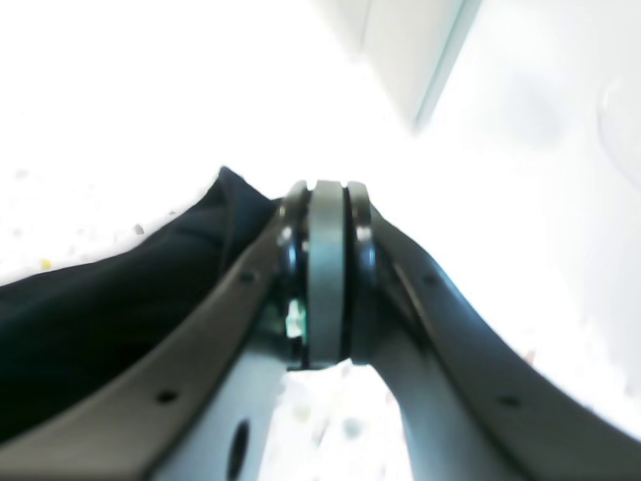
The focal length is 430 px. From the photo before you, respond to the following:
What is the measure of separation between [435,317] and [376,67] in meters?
0.41

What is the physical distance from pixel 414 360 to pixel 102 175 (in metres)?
0.35

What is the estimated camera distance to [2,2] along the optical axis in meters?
0.43

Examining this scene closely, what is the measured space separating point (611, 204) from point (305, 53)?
0.33 m

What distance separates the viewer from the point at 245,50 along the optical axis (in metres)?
0.43

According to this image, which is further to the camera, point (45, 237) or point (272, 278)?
point (45, 237)

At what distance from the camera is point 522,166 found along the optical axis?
39.9 cm

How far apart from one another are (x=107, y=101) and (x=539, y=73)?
0.44 meters

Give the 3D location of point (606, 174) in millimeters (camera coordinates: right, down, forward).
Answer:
(279, -64, 403)

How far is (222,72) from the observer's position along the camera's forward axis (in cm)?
41.4

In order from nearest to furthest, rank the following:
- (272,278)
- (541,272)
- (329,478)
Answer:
(272,278)
(329,478)
(541,272)

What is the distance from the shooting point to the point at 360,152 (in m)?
0.39

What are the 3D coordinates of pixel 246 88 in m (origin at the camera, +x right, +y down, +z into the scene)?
(-0.069, -0.143, 0.407)

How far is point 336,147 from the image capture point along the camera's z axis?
389mm

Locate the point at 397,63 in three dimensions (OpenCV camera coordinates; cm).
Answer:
(7.7, -17.6, 42.4)

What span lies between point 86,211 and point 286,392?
20.8 centimetres

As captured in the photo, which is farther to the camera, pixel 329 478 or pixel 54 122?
pixel 54 122

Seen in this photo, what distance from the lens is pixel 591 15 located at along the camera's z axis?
0.51m

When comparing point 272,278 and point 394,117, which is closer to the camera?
point 272,278

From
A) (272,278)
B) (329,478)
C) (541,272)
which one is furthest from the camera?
(541,272)

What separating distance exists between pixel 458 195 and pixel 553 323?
0.13 meters

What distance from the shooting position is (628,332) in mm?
332

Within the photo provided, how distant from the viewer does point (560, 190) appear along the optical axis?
390 mm
